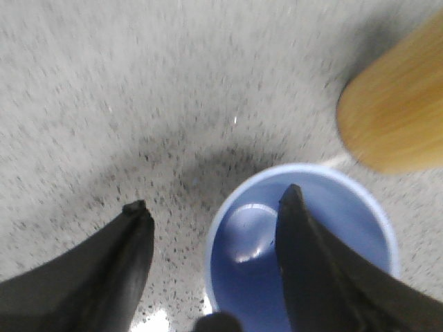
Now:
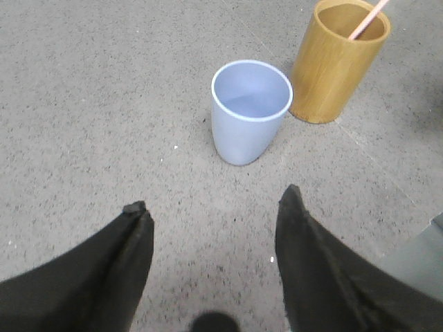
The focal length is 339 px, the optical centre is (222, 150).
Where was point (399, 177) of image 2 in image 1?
out of view
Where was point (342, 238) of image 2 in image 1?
out of view
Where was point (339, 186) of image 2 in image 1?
hidden
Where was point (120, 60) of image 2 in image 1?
[26, 46]
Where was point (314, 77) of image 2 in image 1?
[427, 144]
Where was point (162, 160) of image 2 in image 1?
hidden
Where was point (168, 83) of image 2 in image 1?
[123, 99]
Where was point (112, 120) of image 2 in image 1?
[24, 195]
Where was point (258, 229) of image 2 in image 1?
out of view
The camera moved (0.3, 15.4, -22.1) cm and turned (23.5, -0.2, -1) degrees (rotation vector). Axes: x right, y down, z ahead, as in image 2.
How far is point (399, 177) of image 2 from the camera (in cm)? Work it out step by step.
Same point in image 1: out of view, so can't triangulate
Depth ≈ 40.3 cm
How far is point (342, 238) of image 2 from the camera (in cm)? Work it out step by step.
Same point in image 1: out of view, so can't triangulate
Depth ≈ 35.5 cm
